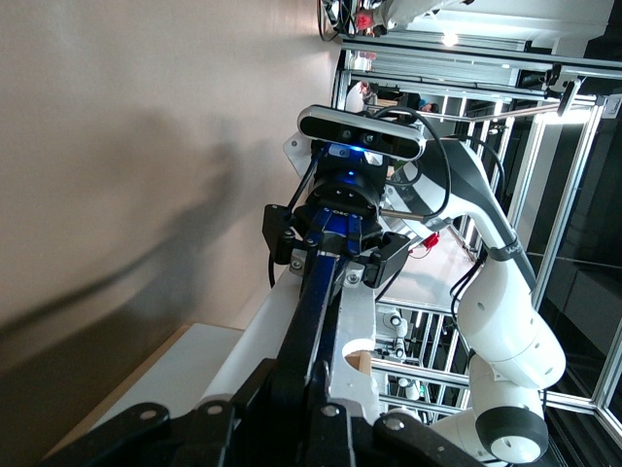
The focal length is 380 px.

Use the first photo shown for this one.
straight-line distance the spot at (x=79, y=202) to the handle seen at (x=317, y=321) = 18.0 centimeters
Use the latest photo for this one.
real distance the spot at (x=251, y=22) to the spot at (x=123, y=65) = 27.7 centimeters
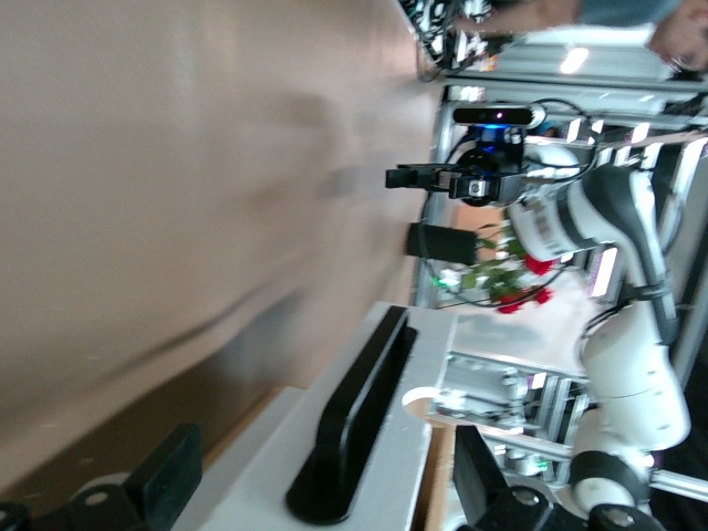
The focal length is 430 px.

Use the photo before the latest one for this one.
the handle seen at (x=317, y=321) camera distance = 16.6 centimeters
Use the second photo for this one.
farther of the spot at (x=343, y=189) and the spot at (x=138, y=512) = the spot at (x=343, y=189)
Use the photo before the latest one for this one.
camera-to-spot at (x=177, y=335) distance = 40.3 centimeters
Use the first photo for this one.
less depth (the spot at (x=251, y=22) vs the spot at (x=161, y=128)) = the spot at (x=161, y=128)
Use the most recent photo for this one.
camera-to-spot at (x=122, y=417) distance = 27.4 centimeters
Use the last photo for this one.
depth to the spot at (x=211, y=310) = 35.1 centimeters
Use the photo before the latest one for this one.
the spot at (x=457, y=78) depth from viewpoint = 173.1 centimeters
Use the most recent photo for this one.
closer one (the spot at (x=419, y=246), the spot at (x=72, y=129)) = the spot at (x=72, y=129)
